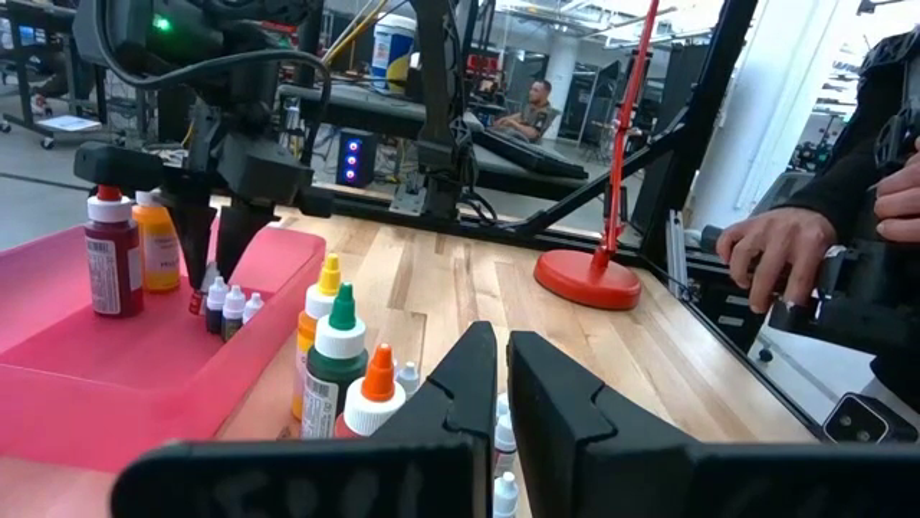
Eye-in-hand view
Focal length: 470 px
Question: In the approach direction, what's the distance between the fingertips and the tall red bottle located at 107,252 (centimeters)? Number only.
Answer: 25.6

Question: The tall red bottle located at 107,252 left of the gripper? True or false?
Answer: True

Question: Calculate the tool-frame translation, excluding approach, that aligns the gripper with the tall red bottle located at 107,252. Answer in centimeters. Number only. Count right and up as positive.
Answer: [-30.0, -6.4]

